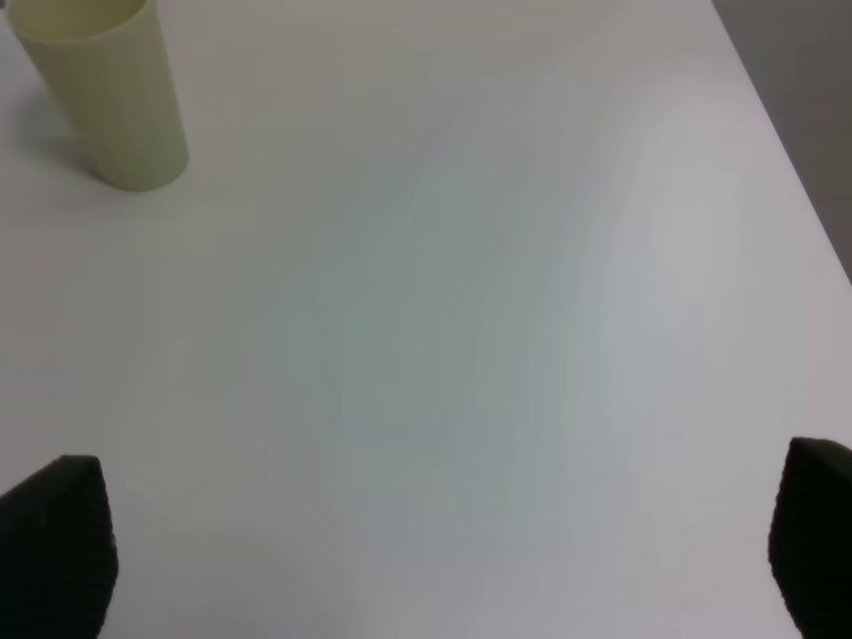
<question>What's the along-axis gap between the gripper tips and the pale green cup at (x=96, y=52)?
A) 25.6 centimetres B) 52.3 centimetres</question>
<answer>A)</answer>
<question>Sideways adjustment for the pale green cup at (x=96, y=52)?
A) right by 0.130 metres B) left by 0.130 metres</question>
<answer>B)</answer>
